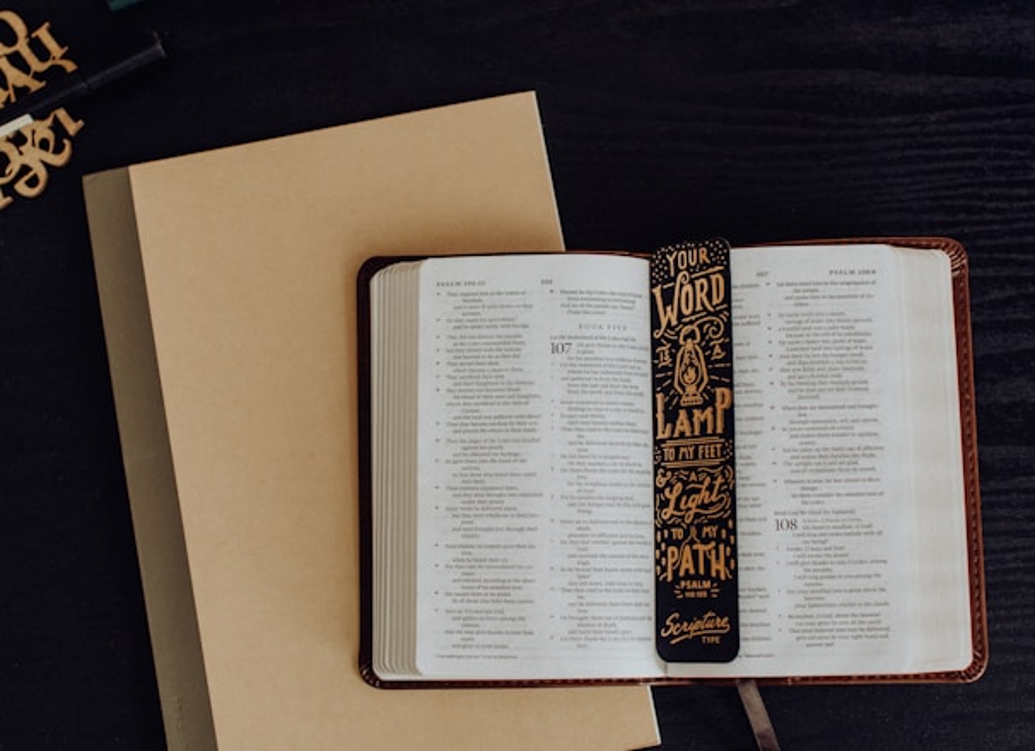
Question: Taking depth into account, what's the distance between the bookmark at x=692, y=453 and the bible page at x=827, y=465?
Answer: That's roughly 0.051 m.

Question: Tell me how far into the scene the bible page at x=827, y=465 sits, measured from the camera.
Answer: Somewhere near 0.647 m.

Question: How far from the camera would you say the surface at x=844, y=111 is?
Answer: Depth: 0.692 m.

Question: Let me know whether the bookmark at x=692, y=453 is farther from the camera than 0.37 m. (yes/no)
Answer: yes

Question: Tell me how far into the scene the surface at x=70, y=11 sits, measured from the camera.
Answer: That's 0.694 m.

